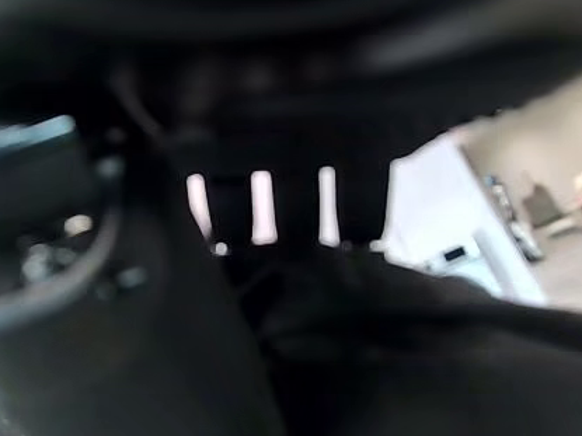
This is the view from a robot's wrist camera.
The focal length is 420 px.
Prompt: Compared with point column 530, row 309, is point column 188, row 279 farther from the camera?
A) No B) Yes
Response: A) No

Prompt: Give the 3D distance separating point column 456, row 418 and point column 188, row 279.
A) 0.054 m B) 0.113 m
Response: A) 0.054 m

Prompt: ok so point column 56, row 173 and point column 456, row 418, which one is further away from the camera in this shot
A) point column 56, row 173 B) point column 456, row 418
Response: B) point column 456, row 418

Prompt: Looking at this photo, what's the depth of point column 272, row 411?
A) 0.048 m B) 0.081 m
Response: B) 0.081 m

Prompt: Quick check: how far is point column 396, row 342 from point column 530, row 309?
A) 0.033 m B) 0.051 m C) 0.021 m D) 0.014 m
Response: A) 0.033 m

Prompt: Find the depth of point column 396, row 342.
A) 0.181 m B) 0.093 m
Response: B) 0.093 m

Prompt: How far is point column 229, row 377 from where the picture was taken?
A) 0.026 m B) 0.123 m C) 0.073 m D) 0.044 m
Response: C) 0.073 m

